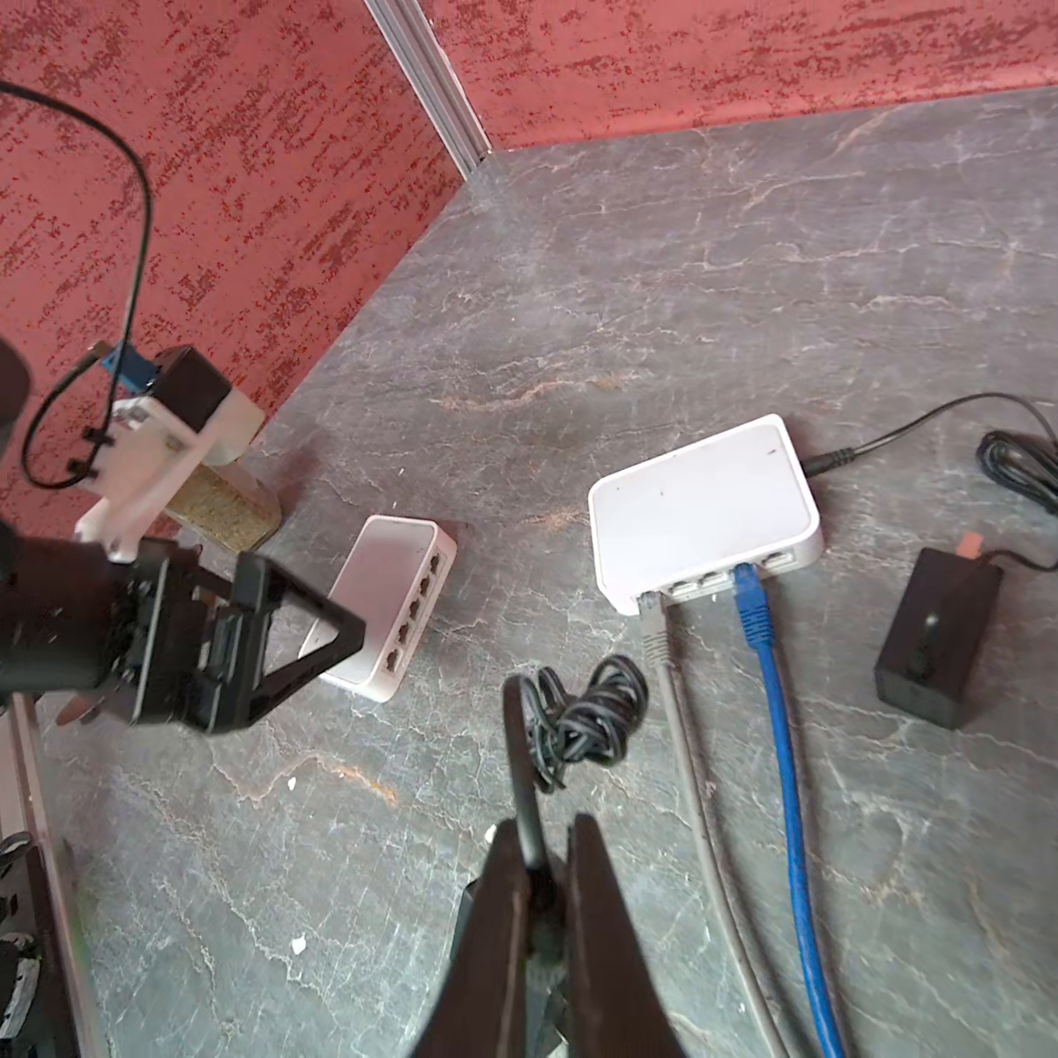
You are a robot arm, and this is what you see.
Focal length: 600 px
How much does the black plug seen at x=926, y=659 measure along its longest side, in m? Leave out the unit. 0.055
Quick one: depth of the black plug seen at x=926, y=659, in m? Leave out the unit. 0.198
